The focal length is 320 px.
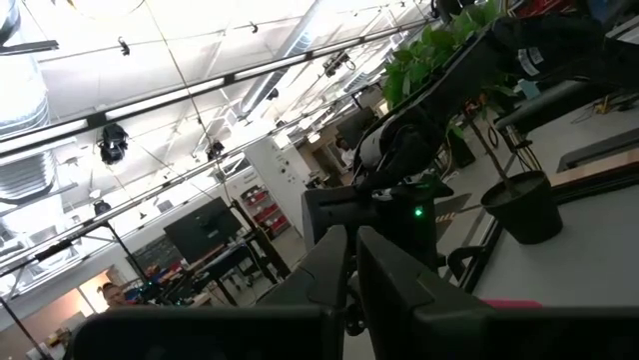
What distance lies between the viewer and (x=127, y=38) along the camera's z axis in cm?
294.5

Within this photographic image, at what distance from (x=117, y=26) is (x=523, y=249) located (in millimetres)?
3397

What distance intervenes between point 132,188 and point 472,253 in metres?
5.24

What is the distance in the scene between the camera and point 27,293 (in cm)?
382.8

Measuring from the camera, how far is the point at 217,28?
11.999 feet

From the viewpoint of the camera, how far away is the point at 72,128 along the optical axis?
292.4cm

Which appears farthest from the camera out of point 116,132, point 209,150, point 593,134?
point 209,150

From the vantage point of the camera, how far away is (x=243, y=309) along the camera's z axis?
3.6cm

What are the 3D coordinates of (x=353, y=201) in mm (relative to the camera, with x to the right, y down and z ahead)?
(29, 17, 301)

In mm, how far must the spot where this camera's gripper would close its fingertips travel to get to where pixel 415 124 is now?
217

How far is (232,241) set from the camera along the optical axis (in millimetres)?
3301

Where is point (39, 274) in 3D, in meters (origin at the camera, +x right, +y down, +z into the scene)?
(-3.501, 1.132, 3.955)

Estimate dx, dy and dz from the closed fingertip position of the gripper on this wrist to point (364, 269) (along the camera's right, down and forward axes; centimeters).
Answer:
(0.1, 0.5, -2.1)

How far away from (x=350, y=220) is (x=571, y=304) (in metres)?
0.34

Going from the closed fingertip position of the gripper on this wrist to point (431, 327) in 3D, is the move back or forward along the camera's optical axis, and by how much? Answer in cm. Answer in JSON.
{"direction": "back", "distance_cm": 6.1}

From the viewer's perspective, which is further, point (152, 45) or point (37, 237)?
point (37, 237)

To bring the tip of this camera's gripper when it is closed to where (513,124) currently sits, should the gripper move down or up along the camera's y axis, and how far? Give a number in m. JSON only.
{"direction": "up", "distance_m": 0.187}

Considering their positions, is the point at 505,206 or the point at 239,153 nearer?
the point at 505,206

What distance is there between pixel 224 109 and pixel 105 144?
1843mm

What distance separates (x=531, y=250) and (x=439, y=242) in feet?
7.46

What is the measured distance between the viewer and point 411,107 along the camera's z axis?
298 millimetres

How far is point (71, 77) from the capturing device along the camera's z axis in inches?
113.88

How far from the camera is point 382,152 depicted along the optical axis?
303 millimetres

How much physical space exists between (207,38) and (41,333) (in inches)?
149.90

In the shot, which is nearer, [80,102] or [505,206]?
[505,206]

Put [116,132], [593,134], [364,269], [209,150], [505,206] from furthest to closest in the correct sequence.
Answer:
[209,150]
[116,132]
[593,134]
[505,206]
[364,269]

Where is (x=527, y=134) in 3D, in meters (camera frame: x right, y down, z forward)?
(0.671, -0.158, 1.049)
